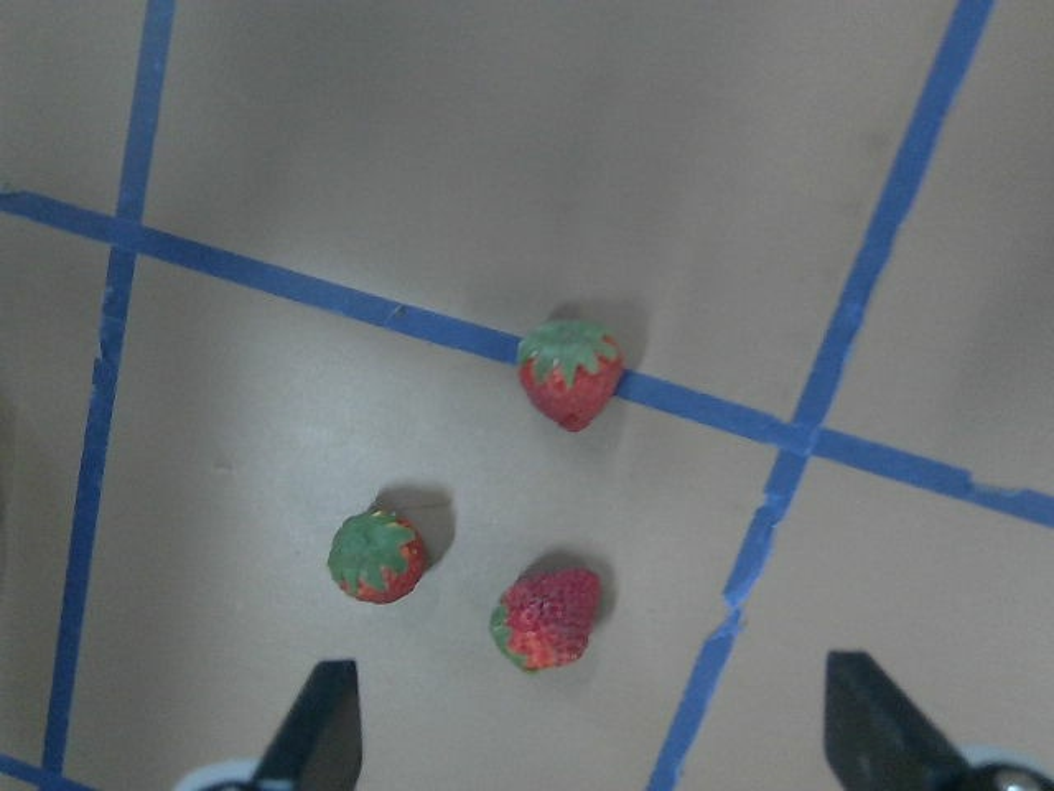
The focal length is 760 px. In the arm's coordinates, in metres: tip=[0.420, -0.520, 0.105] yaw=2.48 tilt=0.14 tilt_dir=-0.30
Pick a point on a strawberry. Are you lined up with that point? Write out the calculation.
Strawberry: pixel (568, 361)
Spot straight below the gripper: (607, 520)
Error right in the image ≈ -0.010 m
Error up in the image ≈ 0.058 m
Image right, in the arm's axes = (cos(yaw), sin(yaw)) = (cos(2.48), sin(2.48)) = (-0.789, 0.614)
Image up, in the arm's axes = (-sin(yaw), cos(yaw)) = (-0.614, -0.789)
Move = error right × image right + error up × image up = -0.010 × (-0.789, 0.614) + 0.058 × (-0.614, -0.789) = (-0.028, -0.052) m
Target = tip + move = (0.420, -0.520) + (-0.028, -0.052) = (0.392, -0.572) m
Distance to move = √((-0.028)² + (-0.052)²) = 0.059 m
Lined up (within 0.02 m)? 0.059 ≥ 0.02, so no
